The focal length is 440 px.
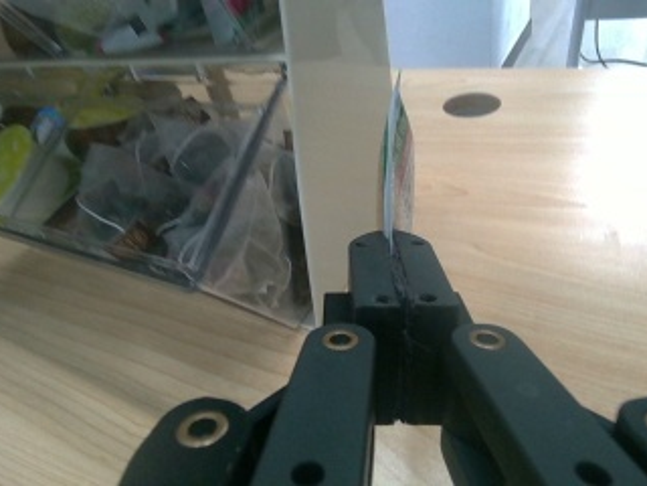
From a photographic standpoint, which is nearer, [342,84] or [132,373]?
[342,84]

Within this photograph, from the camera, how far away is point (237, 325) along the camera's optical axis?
24.6 cm

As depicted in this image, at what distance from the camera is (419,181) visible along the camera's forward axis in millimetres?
313

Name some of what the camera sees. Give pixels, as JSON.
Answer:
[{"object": "thin packet", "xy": [393, 152]}]

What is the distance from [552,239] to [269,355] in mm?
169

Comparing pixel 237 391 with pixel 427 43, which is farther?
pixel 427 43

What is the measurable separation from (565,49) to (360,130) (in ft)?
7.32

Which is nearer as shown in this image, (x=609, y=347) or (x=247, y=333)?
(x=609, y=347)

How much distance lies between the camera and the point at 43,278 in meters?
0.32

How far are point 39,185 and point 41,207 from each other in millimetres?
11

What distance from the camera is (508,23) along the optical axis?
5.647 feet

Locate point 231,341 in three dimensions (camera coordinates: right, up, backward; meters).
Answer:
(-0.049, -0.052, -0.238)

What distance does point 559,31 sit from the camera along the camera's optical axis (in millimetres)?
2134

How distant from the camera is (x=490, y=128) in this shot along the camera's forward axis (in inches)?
13.73

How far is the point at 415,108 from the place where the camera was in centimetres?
40.3

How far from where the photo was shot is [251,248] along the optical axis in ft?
0.60

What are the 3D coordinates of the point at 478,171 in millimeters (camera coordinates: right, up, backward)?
(111, 51, -308)

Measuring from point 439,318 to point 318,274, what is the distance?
0.463ft
